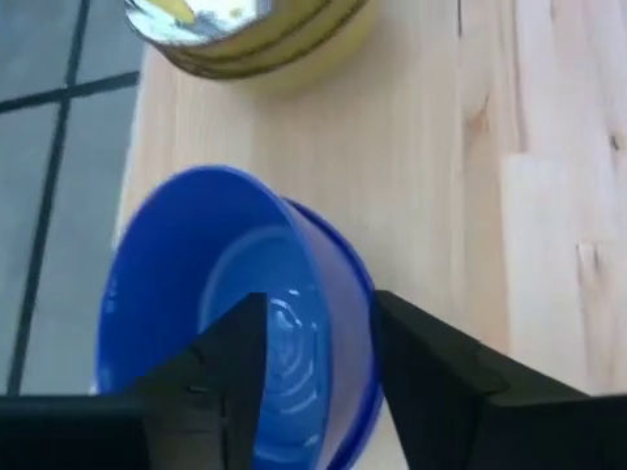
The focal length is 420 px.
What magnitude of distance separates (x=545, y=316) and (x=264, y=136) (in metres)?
0.23

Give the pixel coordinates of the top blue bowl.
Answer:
(229, 300)

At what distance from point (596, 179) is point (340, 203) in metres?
0.21

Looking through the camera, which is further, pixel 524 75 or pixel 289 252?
pixel 524 75

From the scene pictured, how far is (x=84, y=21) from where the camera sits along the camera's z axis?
192.0 centimetres

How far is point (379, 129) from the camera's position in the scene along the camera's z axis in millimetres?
211

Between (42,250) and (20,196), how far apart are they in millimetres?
327

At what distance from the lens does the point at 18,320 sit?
1576 millimetres

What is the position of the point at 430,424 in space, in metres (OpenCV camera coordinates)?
(0.020, 0.033, 0.075)

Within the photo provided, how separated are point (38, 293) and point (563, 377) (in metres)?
1.80

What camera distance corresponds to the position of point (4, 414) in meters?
0.03

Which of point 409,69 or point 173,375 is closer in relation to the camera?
point 173,375

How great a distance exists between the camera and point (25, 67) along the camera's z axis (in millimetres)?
1998

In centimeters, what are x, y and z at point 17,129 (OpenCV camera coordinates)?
(-139.7, -49.7, 189.3)

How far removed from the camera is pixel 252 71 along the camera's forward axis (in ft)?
0.58

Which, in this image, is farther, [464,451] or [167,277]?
[167,277]

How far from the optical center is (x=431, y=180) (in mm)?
197

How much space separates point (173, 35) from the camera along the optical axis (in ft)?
0.55
